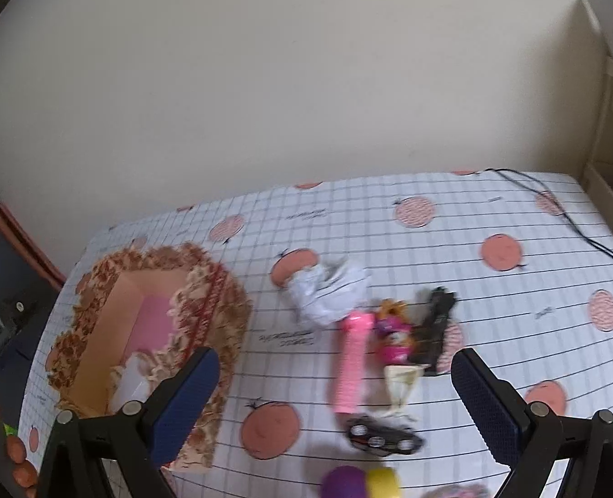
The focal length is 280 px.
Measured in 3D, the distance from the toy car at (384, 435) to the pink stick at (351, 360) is 8 cm.
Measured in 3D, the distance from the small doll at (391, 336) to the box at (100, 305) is 42 cm.
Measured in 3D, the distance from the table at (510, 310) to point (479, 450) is 16 cm.
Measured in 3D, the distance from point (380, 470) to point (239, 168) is 52 cm.
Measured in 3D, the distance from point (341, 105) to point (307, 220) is 20 cm.
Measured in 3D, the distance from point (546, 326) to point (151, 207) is 81 cm.
